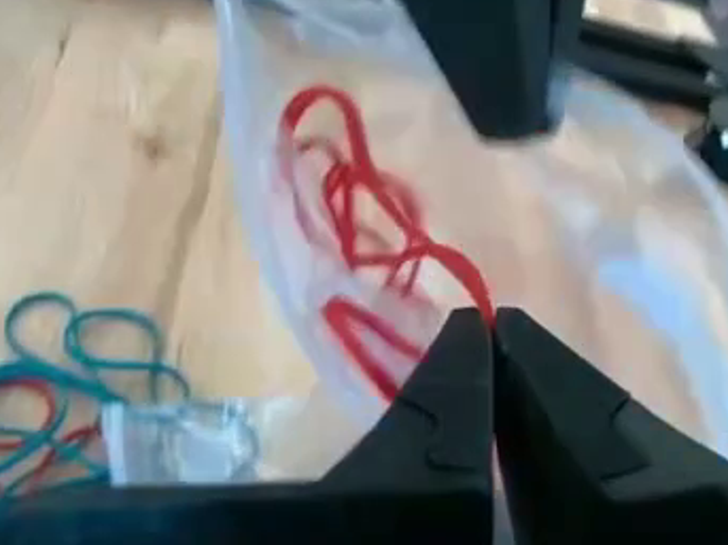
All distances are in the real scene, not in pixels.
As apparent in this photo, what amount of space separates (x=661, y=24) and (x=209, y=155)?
1.529ft

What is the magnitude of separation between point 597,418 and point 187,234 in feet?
0.973

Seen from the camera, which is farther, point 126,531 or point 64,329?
point 64,329

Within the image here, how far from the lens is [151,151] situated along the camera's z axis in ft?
1.213

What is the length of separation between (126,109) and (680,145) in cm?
38.9

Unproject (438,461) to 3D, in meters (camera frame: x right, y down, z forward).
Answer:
(0.007, 0.017, 0.062)

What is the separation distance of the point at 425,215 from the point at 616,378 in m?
0.136

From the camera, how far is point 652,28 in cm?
60.2

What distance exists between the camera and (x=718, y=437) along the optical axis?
13.49 inches

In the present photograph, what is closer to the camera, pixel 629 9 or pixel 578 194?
pixel 578 194

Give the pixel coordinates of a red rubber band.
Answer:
(468,274)

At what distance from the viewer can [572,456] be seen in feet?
0.210

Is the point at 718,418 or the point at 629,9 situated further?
the point at 629,9

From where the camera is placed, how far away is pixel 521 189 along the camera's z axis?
425mm

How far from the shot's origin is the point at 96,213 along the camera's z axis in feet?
1.107

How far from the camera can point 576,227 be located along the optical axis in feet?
1.364

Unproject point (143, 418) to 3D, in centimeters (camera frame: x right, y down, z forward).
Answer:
(-8.3, 5.5, 27.6)

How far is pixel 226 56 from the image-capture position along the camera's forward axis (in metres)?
0.423
